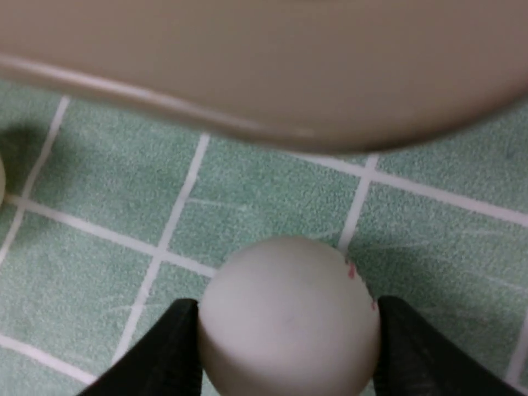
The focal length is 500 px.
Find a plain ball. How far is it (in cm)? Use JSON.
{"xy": [289, 329], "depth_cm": 9.3}
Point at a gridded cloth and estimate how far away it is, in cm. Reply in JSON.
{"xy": [468, 216], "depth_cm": 12.3}
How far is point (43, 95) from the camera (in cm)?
15.2
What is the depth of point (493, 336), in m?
0.12
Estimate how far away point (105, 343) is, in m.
0.13
